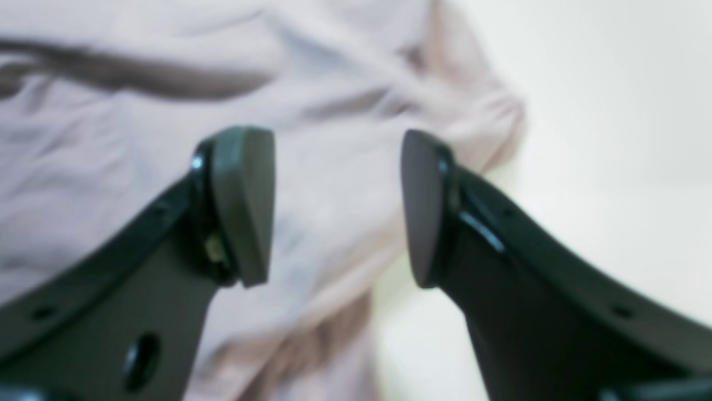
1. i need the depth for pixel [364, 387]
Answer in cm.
18.3 cm
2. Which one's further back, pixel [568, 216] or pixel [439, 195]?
Pixel [568, 216]
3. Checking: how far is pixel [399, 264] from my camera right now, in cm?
20.2 cm
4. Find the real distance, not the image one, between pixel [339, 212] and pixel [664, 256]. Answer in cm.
17.8 cm
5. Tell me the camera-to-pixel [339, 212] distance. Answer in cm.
19.8 cm
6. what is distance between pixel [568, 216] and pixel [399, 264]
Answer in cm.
10.0 cm
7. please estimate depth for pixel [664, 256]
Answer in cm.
21.2 cm
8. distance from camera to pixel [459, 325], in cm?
19.6 cm
